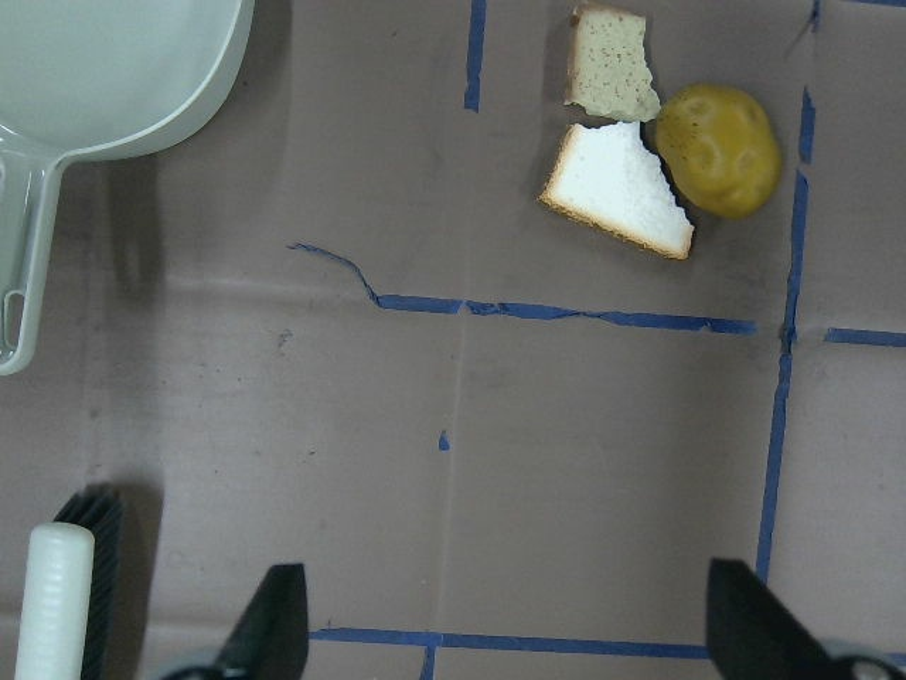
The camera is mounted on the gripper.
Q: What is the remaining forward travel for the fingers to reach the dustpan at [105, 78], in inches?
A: approximately 11.9 in
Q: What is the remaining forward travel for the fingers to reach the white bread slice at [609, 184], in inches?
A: approximately 11.8 in
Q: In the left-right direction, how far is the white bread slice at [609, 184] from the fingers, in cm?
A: 9.0 cm right
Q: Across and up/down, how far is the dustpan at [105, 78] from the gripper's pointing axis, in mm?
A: 247 mm left, 200 mm up
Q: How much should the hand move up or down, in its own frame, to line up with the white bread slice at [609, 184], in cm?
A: 13.0 cm up
